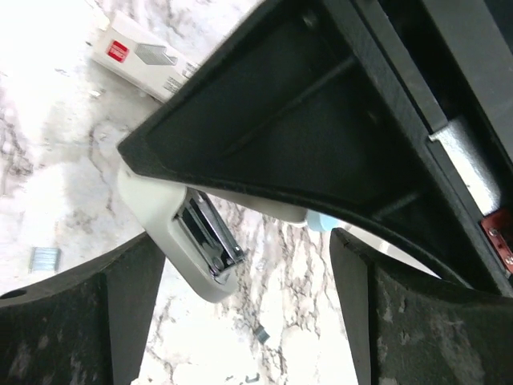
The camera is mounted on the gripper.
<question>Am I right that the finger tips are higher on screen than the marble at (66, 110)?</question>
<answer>no</answer>
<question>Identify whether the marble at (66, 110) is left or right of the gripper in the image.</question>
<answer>left</answer>
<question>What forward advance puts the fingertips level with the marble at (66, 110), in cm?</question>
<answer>7cm</answer>
